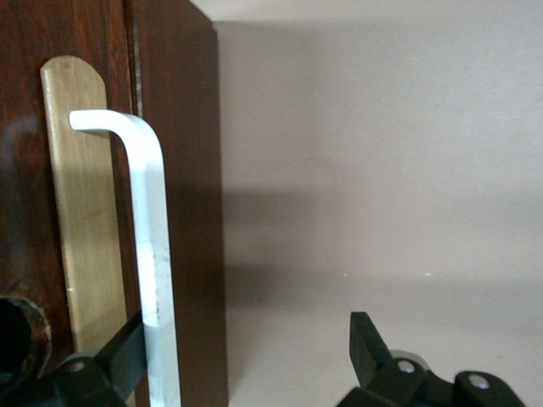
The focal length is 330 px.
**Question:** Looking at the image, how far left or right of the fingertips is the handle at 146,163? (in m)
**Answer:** My estimate is 0.038 m to the left.

